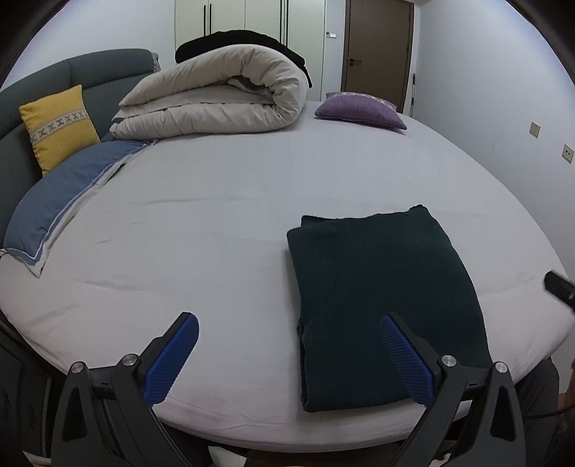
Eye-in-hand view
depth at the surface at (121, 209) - 15 inches.
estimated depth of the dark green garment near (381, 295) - 8 inches.
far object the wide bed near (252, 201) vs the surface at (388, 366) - The wide bed near (252, 201).
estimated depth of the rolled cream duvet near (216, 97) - 25 inches.
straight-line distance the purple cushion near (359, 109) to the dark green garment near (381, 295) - 35 inches.
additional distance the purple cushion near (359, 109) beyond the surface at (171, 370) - 28 inches.
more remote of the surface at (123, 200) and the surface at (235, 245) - The surface at (123, 200).
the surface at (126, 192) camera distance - 17 inches.
